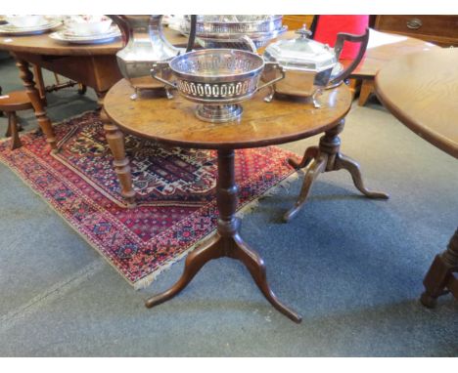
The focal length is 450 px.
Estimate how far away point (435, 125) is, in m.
1.049
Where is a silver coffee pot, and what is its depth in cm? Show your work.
Pixel: (145, 50)
Edge pixels: (145, 16), (146, 89)
Size in pixels = √((146 - 145)² + (89 - 16)²) = 73 px
Physical size ≈ 21.4 cm
Depth = focal length · physical size / size in pixels = 450 · 21.4 / 73 = 131.9 cm
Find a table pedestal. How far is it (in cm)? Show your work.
Pixel: (226, 242)
Edge pixels: (222, 150), (279, 310)
Size in pixels = √((279 - 222)² + (310 - 150)²) = 170 px
Physical size ≈ 57.8 cm
Depth = focal length · physical size / size in pixels = 450 · 57.8 / 170 = 153.0 cm
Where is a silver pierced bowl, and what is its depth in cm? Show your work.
Pixel: (216, 80)
Edge pixels: (153, 76), (282, 78)
Size in pixels = √((282 - 153)² + (78 - 76)²) = 129 px
Physical size ≈ 33.6 cm
Depth = focal length · physical size / size in pixels = 450 · 33.6 / 129 = 117.2 cm
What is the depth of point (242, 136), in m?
1.112
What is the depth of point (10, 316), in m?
1.557
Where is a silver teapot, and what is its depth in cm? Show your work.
Pixel: (310, 64)
Edge pixels: (263, 78), (366, 47)
Size in pixels = √((366 - 263)² + (78 - 47)²) = 108 px
Physical size ≈ 29.7 cm
Depth = focal length · physical size / size in pixels = 450 · 29.7 / 108 = 123.8 cm
